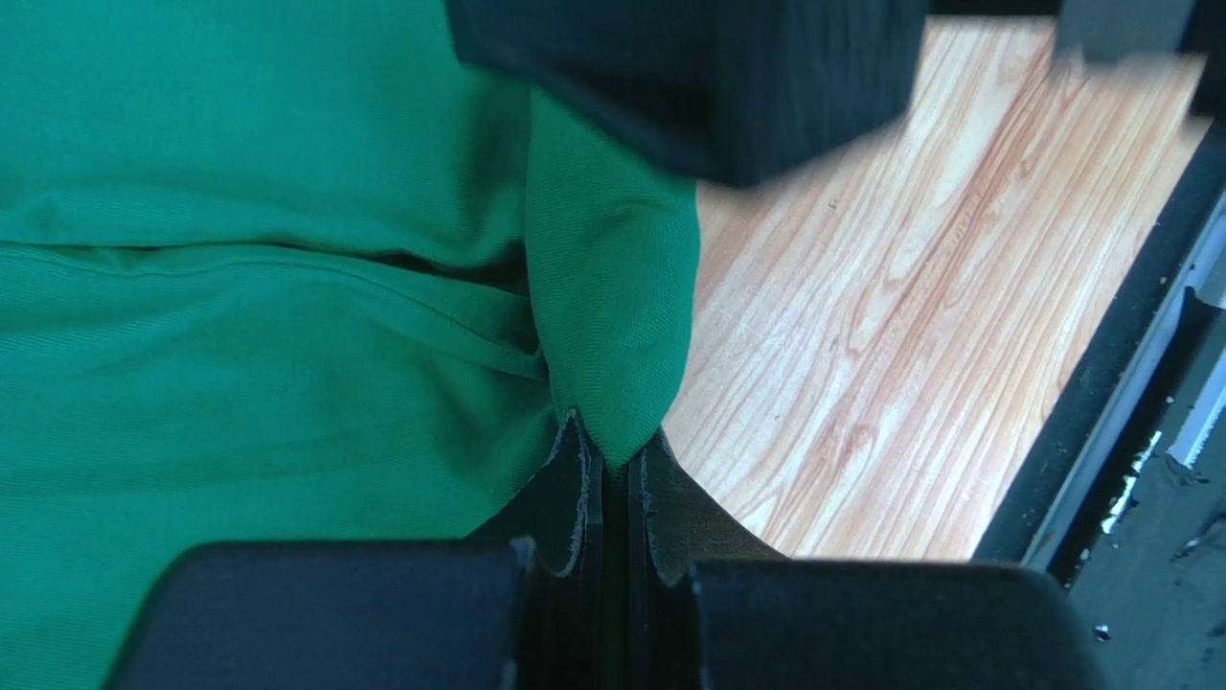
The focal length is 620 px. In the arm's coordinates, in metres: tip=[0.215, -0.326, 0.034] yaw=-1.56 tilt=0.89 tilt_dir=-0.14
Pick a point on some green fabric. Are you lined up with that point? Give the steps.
Green fabric: pixel (270, 386)
Where the gripper would land if lowered straight down: (603, 420)
Error right in the image ≈ -0.084 m
Error up in the image ≈ 0.009 m
Image right, in the arm's axes = (cos(yaw), sin(yaw)) = (cos(-1.56), sin(-1.56)) = (0.011, -1.000)
Image up, in the arm's axes = (-sin(yaw), cos(yaw)) = (1.000, 0.011)
Move = error right * image right + error up * image up = -0.084 * (0.011, -1.000) + 0.009 * (1.000, 0.011) = (0.008, 0.084) m
Target = tip + move = (0.215, -0.326) + (0.008, 0.084) = (0.223, -0.242) m
Length of the move = sqrt(0.008^2 + 0.084^2) = 0.084 m
Lined up (within 0.02 m)? 0.084 >= 0.02, so no
